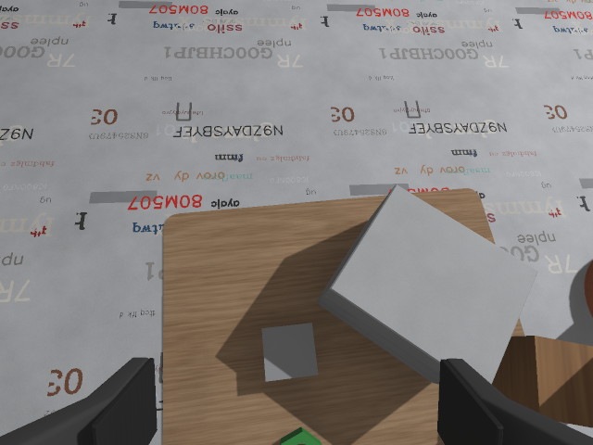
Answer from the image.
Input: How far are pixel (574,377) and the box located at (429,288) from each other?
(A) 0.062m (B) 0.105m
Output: (B) 0.105m
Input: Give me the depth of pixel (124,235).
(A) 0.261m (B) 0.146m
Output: (A) 0.261m
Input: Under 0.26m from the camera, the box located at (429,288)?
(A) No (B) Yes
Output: (B) Yes
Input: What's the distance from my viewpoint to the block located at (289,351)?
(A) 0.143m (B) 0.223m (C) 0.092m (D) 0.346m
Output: (B) 0.223m
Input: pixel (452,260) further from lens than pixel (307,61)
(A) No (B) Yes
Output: (A) No
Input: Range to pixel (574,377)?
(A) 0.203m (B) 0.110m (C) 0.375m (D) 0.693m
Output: (A) 0.203m
